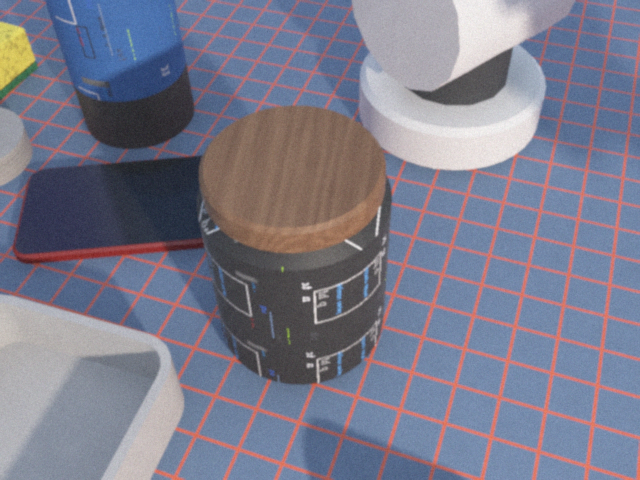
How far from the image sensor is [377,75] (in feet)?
1.602

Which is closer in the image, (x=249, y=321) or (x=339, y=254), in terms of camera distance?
(x=339, y=254)

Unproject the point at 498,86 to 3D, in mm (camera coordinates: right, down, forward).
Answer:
(113, -97, 468)

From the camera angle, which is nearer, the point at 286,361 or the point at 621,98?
the point at 286,361

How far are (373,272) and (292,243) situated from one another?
0.052m

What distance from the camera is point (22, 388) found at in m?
0.375

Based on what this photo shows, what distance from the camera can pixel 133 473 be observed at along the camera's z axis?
1.065 feet

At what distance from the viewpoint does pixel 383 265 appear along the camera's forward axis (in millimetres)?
341

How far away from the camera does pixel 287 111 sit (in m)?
0.337

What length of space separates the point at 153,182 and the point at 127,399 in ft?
0.492

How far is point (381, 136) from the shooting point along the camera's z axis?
0.482 m

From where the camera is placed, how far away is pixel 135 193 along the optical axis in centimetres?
45.8

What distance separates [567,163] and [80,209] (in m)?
0.309

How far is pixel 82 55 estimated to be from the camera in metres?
0.445

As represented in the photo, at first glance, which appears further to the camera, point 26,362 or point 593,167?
point 593,167

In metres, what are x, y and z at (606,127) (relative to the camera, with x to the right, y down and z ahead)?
(0.194, -0.076, 0.502)

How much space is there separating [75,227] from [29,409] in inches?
4.62
